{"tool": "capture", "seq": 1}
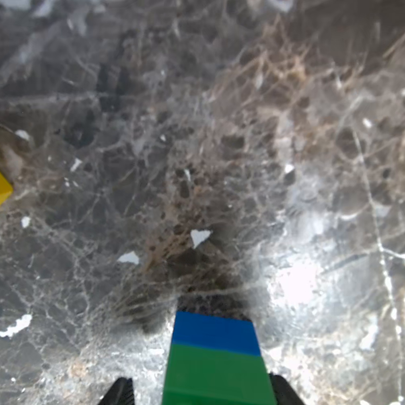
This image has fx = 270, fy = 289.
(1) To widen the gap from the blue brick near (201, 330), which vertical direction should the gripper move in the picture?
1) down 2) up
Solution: 1)
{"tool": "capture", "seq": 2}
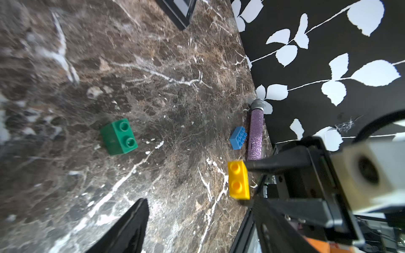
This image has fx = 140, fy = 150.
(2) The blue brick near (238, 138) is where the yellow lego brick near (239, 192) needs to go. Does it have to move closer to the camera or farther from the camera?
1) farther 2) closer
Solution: 1)
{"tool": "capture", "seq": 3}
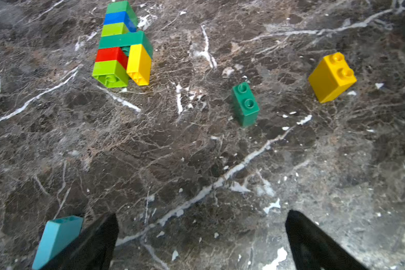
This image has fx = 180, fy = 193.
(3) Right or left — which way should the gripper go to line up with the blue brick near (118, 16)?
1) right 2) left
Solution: 2)
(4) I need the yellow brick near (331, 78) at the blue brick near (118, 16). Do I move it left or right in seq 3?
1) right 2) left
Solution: 2)
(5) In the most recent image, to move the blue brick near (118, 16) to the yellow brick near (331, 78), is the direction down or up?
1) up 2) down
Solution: 2)
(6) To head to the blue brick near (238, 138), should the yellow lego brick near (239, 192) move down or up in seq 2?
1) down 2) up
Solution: 2)
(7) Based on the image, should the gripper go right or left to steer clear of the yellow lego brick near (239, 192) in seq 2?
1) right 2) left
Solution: 2)
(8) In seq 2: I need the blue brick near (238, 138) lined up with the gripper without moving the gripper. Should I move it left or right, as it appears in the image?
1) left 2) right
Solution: 1)
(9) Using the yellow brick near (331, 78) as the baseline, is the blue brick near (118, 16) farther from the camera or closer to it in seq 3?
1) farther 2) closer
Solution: 1)
